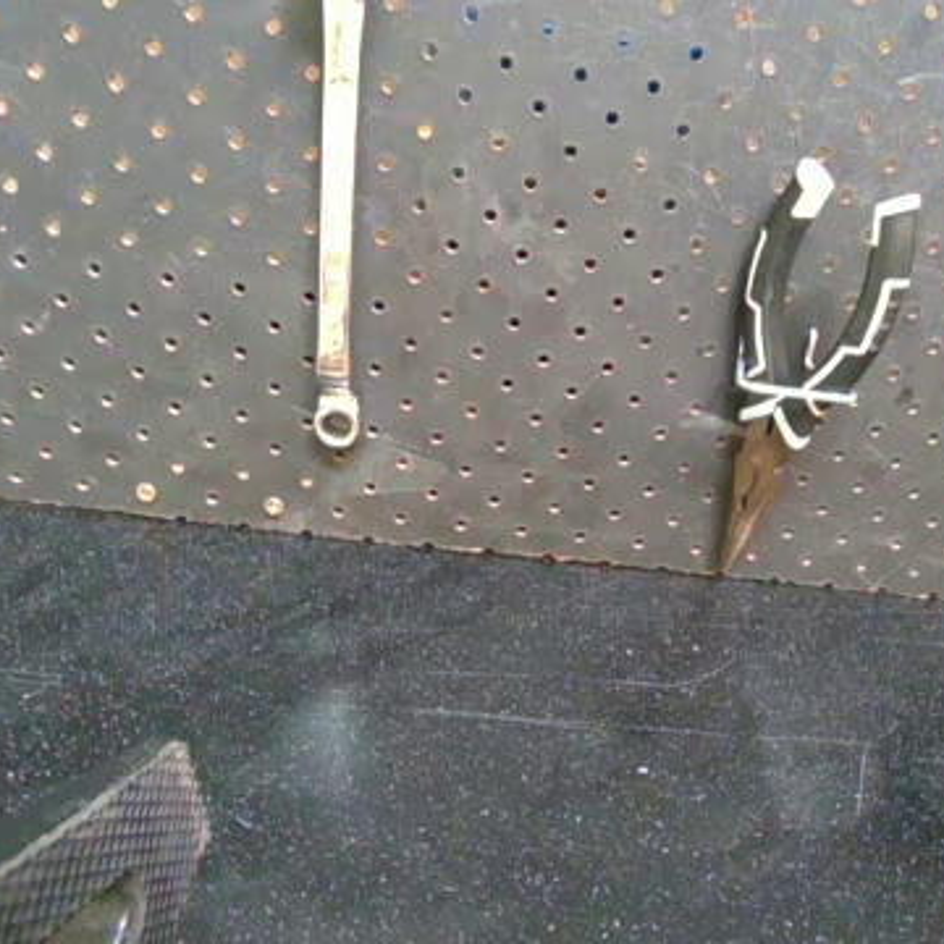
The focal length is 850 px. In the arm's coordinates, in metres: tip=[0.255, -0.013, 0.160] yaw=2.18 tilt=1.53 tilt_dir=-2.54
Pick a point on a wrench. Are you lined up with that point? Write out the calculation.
Wrench: pixel (336, 224)
Where the gripper would land if it went straight down: below the image
Gap right in the image ≈ -0.107 m
Gap up in the image ≈ 0.238 m
Image right, in the arm's axes = (cos(yaw), sin(yaw)) = (cos(2.18), sin(2.18)) = (-0.572, 0.820)
Image up, in the arm's axes = (-sin(yaw), cos(yaw)) = (-0.820, -0.572)
Move = gap right * image right + gap up * image up = -0.107 * (-0.572, 0.820) + 0.238 * (-0.820, -0.572) = (-0.134, -0.224) m
Goal = tip + move = (0.255, -0.013) + (-0.134, -0.224) = (0.121, -0.237) m
Length of the move = sqrt((-0.134)^2 + (-0.224)^2) = 0.261 m
Lined up (within 0.02 m)? 0.261 >= 0.02, so no
